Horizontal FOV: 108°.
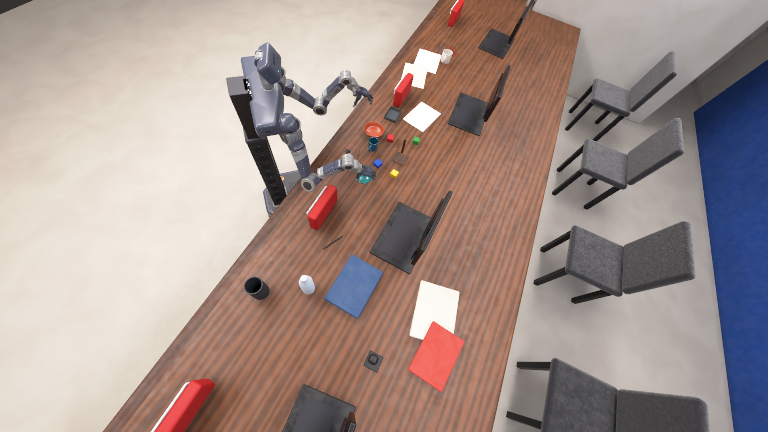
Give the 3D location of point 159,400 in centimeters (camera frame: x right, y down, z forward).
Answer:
(-102.1, 83.9, 128.2)

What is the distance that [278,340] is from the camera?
145.0 cm

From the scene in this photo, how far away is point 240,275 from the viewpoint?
5.157ft

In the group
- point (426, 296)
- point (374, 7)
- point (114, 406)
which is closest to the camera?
point (426, 296)

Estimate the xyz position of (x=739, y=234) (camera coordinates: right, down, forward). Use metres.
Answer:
(3.554, 0.185, 2.818)

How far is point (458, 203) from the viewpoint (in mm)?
1969

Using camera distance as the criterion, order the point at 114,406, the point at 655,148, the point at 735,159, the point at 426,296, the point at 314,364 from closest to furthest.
1. the point at 314,364
2. the point at 426,296
3. the point at 114,406
4. the point at 655,148
5. the point at 735,159

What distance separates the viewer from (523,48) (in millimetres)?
2948

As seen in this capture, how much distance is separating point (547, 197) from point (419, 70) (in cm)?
190.1

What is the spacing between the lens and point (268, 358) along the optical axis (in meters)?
1.409

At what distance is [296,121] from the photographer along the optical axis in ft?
4.920

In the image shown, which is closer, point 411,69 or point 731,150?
point 411,69

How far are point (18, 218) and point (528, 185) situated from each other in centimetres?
406.7

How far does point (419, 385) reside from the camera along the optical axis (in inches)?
56.54

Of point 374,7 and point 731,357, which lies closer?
point 731,357

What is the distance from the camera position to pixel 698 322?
2.611 meters

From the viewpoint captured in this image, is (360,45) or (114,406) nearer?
(114,406)

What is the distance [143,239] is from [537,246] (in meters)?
3.528

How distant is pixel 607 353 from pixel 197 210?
147.57 inches

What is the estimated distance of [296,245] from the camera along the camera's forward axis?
1.689 meters

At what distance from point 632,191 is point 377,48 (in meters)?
3.634

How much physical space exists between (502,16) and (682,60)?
6.681 feet

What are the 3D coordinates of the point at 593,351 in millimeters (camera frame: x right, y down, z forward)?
(1763, 1141, 2373)
